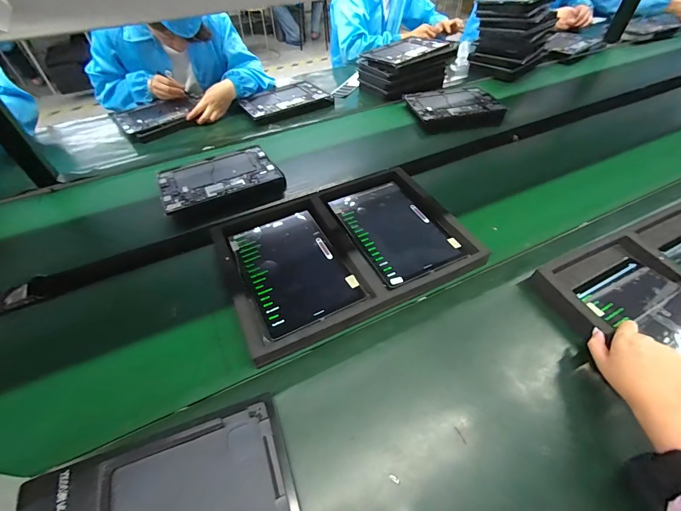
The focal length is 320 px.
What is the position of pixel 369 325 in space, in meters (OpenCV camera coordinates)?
(0.044, 0.109, 0.499)

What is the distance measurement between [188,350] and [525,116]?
147.2cm

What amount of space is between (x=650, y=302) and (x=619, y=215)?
0.209 metres

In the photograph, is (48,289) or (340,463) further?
(48,289)

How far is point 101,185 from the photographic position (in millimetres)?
795

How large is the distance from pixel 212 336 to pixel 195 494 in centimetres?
20.3

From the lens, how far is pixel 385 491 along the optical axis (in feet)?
1.240

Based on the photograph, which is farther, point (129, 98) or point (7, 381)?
point (129, 98)

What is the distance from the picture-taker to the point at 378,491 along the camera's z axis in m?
0.377

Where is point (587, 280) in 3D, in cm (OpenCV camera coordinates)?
(41.0, 4.2, 54.2)

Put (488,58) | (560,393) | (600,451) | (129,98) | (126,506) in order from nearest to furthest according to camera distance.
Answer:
1. (126,506)
2. (600,451)
3. (560,393)
4. (129,98)
5. (488,58)

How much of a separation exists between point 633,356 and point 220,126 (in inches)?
40.82

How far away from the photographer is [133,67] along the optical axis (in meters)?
1.033

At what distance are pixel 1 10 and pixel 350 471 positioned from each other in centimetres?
47.0

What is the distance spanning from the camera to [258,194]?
2.394 ft

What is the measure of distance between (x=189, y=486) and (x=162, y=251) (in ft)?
1.361

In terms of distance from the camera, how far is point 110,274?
1.979 ft

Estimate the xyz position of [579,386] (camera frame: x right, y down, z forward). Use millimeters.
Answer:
(339, 186, 461)

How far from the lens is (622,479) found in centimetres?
38.1

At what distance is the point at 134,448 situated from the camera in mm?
373

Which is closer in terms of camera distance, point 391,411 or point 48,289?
point 391,411

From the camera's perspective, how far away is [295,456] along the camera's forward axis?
15.44 inches

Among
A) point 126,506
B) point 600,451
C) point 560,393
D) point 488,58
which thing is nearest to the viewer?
point 126,506
